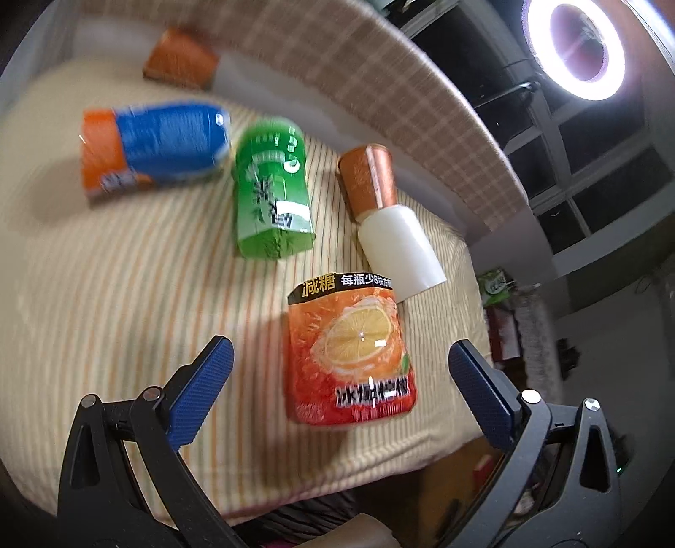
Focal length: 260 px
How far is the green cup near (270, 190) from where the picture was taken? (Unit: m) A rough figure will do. 0.18 m
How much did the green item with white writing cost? Can't tell from the photo
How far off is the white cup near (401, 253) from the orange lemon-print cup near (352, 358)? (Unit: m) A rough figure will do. 0.14 m
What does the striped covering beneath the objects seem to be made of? It seems to be made of fabric.
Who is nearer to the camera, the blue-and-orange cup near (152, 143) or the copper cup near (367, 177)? the blue-and-orange cup
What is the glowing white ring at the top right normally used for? Giving light
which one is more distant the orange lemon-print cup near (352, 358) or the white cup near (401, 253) the white cup
